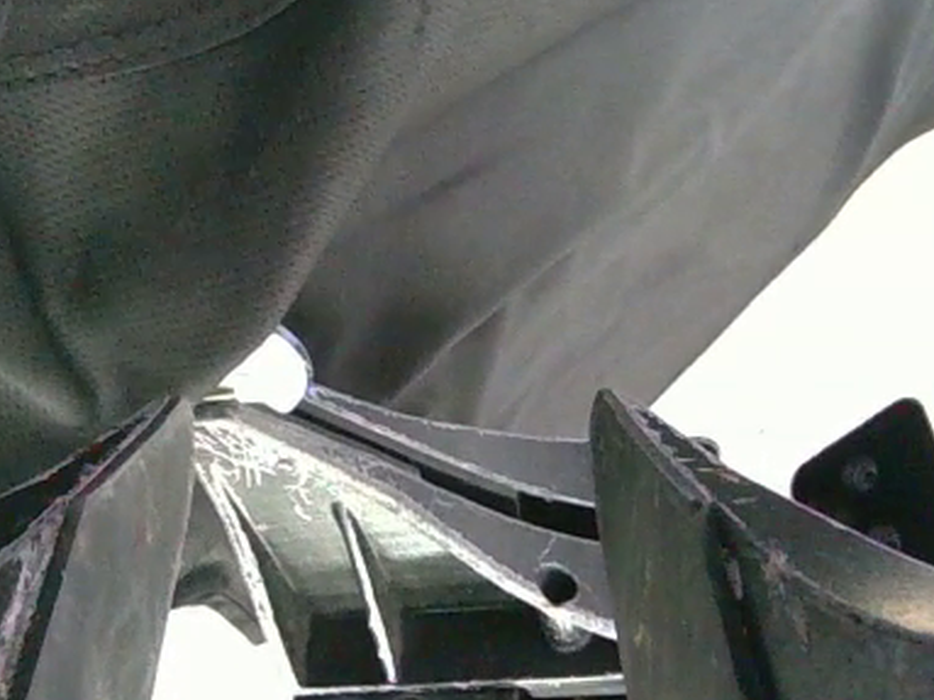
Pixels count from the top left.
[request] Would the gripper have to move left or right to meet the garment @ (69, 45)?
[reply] left
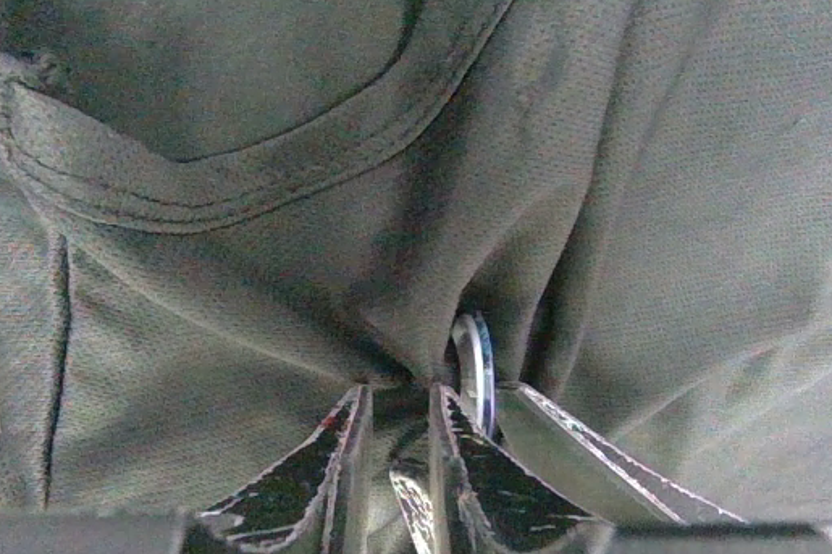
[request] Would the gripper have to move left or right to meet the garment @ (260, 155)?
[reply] left
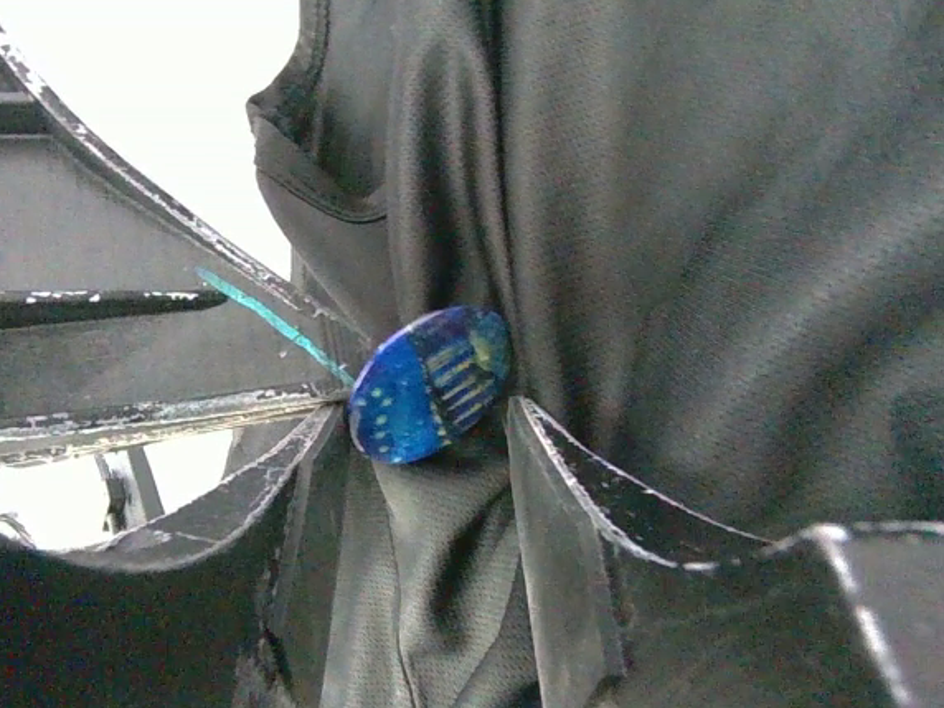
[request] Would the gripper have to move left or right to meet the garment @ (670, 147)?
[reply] right
